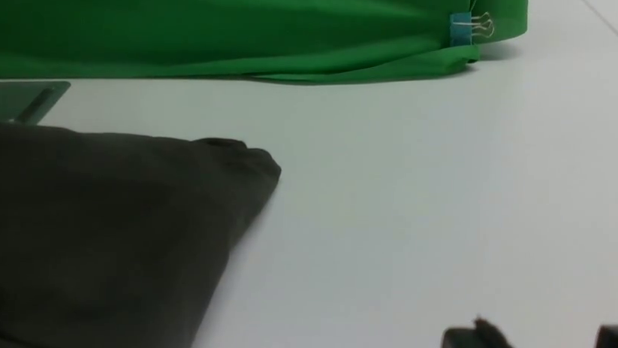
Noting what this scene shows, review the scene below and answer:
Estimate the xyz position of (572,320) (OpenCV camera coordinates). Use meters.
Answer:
(0.133, 0.074, 0.349)

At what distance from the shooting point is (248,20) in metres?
0.667

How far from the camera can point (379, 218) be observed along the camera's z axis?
0.439 m

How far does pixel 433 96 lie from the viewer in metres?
0.597

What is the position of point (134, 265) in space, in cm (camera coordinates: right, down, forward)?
(-9.0, 4.7, 34.8)

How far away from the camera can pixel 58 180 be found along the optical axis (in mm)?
403

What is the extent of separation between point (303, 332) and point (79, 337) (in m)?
0.111

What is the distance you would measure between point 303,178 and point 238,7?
0.246 meters

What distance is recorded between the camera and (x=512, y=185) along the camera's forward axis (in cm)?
46.6

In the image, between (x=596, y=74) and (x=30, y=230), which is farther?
(x=596, y=74)

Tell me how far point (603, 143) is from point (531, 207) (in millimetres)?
107

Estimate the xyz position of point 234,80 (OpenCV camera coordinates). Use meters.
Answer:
(-0.072, -0.091, 0.661)

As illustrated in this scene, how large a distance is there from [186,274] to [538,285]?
0.190 metres

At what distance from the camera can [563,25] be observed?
725mm

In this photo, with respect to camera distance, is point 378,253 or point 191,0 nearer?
point 378,253

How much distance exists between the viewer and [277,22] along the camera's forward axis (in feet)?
2.188

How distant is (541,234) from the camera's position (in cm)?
41.5

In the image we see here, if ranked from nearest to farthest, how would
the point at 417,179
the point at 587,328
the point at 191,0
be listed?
the point at 587,328
the point at 417,179
the point at 191,0

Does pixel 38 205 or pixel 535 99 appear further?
pixel 535 99

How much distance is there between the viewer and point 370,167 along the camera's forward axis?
498mm

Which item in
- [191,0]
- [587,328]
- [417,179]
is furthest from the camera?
[191,0]

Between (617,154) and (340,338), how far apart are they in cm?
26.7

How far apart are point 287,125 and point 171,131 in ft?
0.321
